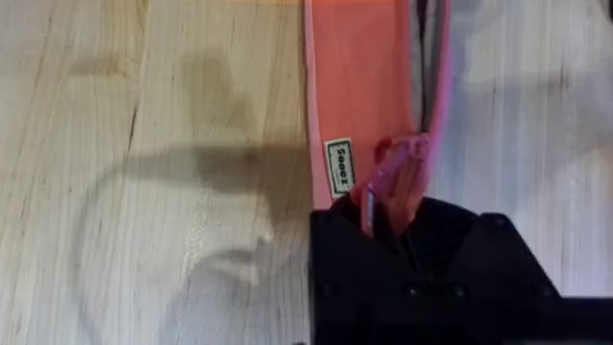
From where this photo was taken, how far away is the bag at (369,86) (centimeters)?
Maybe 18.9 cm.

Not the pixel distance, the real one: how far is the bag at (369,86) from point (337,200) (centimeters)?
Around 6.6 cm, point to point.

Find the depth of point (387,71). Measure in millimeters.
I'd say 182 mm.

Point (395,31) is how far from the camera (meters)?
Roughly 0.179 m.

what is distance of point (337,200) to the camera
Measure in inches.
Approximately 6.7 in.

